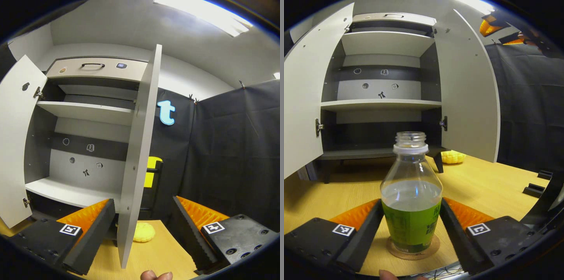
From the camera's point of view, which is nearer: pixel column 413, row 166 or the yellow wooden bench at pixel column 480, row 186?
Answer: Pixel column 413, row 166
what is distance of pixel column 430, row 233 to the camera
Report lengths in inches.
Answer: 4.3 inches
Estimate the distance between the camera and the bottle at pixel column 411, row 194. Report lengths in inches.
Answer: 3.8 inches
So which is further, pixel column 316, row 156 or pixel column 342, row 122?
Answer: Pixel column 342, row 122
